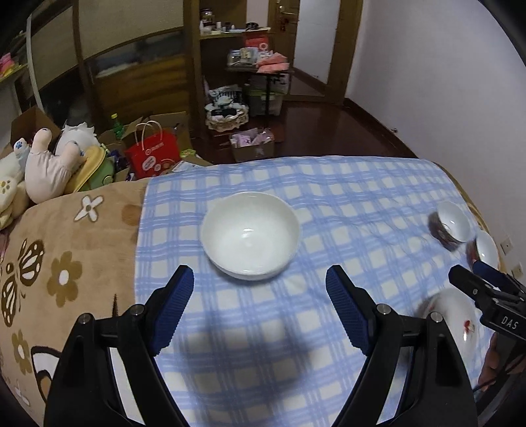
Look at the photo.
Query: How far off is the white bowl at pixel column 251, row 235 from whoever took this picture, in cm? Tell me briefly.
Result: The distance from the camera to the white bowl at pixel column 251, row 235 is 31.8cm.
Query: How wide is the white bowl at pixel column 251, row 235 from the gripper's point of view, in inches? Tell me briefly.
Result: The breadth of the white bowl at pixel column 251, row 235 is about 5.3in.
